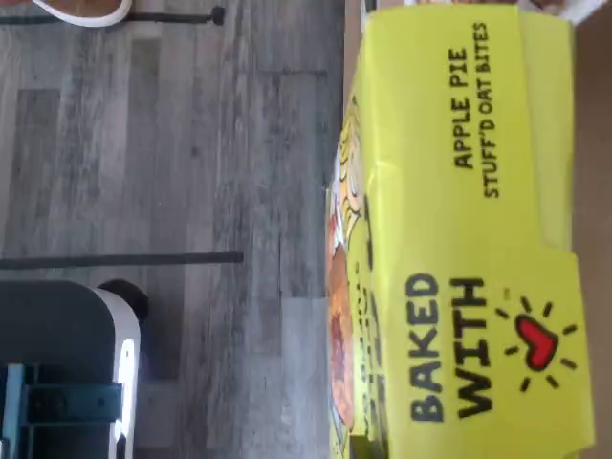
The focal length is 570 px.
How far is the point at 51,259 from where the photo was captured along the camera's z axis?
3.356ft

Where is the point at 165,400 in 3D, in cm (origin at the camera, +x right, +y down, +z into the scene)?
(-25.0, 26.9, 97.5)

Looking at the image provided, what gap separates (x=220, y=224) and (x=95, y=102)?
0.333 m

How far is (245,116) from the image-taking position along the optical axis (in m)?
1.066

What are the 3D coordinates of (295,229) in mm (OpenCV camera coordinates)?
(-34, -20, 1026)

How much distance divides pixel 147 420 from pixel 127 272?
0.834ft

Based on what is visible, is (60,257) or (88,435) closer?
(88,435)

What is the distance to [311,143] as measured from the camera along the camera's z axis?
105.5 centimetres

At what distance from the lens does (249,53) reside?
1.089 m

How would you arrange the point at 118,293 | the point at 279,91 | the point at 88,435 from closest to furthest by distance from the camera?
the point at 88,435 < the point at 118,293 < the point at 279,91

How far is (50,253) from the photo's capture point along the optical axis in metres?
1.025

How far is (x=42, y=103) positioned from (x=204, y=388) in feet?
1.986

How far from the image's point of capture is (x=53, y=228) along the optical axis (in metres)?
1.034

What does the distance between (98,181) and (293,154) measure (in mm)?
356

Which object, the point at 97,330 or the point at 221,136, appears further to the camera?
the point at 221,136

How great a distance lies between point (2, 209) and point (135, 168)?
0.807 ft

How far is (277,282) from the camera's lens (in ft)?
3.309

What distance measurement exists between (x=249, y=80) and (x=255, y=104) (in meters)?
0.049

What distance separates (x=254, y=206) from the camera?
1.034 metres

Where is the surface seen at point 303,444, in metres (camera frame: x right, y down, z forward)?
(-0.018, 0.338, 0.959)

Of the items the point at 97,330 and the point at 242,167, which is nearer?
the point at 97,330

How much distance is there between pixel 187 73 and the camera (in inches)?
42.66

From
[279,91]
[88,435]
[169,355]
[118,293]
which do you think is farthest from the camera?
[279,91]
